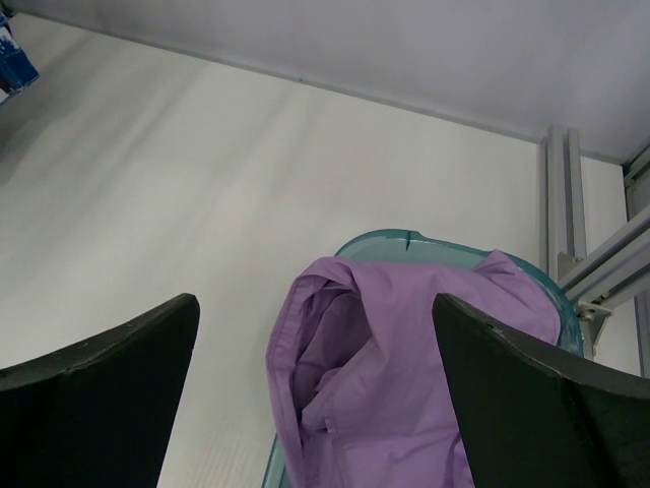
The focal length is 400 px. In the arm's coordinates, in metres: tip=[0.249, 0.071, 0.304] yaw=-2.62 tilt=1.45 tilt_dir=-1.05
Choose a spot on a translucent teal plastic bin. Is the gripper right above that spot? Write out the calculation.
Translucent teal plastic bin: pixel (391, 244)
Going straight down, the gripper lands at: (308, 405)
Gap right in the image ~ 0.085 m
Gap up in the image ~ 0.170 m
Image right, in the arm's axes = (cos(yaw), sin(yaw)) = (cos(-2.62), sin(-2.62)) = (-0.867, -0.498)
Image up, in the arm's axes = (-sin(yaw), cos(yaw)) = (0.498, -0.867)
Move = gap right * image right + gap up * image up = 0.085 * (-0.867, -0.498) + 0.170 * (0.498, -0.867) = (0.011, -0.190) m
Goal = tip + move = (0.249, 0.071) + (0.011, -0.190) = (0.260, -0.119) m
Distance to move = sqrt(0.011**2 + (-0.190)**2) = 0.190 m
Lined up (within 0.02 m)? 0.190 >= 0.02, so no
